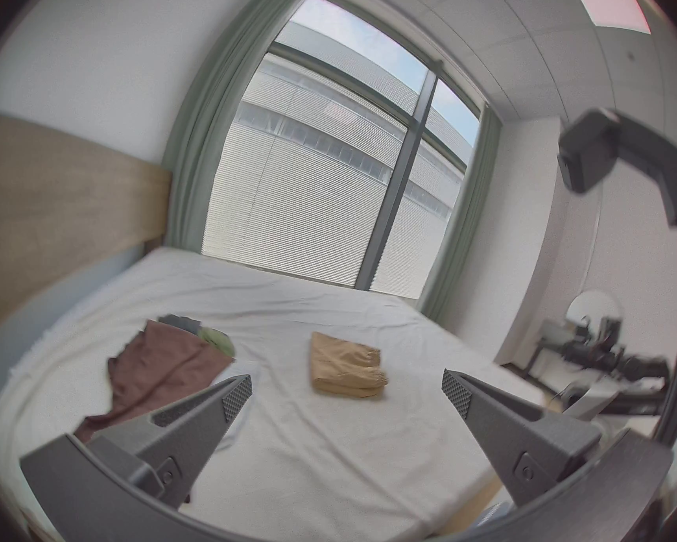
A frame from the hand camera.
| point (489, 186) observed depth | 197 cm |
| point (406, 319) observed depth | 135 cm |
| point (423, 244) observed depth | 198 cm |
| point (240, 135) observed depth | 119 cm |
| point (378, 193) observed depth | 175 cm |
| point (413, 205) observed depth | 182 cm |
